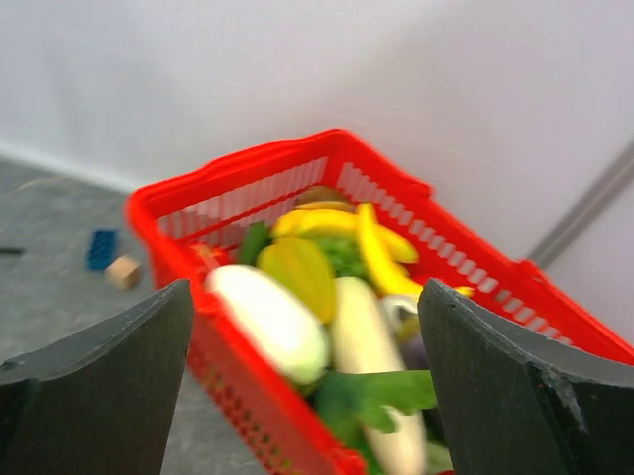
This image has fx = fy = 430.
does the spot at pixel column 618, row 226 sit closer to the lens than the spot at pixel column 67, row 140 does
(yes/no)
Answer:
yes
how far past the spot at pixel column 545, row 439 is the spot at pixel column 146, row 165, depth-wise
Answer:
Roughly 65.3 cm.
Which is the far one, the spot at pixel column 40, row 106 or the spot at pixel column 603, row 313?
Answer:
It's the spot at pixel column 40, row 106.
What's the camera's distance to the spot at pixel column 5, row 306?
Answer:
It's roughly 53.5 cm from the lens.
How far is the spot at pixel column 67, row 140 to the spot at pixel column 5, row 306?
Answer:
Roughly 30.6 cm in a straight line.
